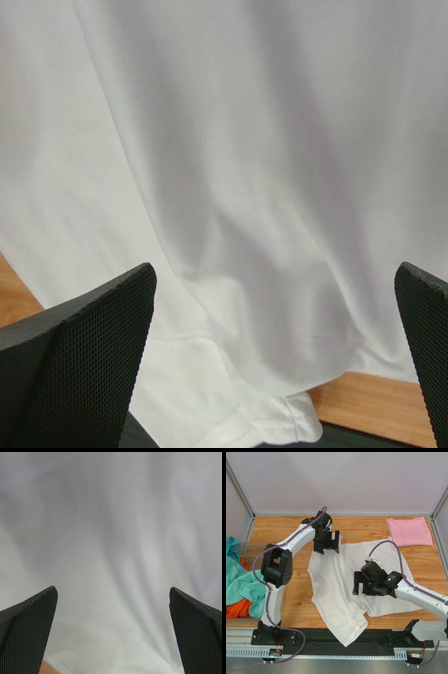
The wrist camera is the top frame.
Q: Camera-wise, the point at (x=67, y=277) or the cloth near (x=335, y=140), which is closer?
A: the cloth near (x=335, y=140)
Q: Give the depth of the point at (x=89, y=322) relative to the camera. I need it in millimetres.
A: 105 mm
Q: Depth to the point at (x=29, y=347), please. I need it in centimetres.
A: 8.3 cm
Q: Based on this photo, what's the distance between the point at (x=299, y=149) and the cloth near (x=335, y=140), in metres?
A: 0.019 m
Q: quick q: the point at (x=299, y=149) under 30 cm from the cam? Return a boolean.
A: true
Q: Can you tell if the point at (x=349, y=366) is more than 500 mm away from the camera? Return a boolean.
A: false
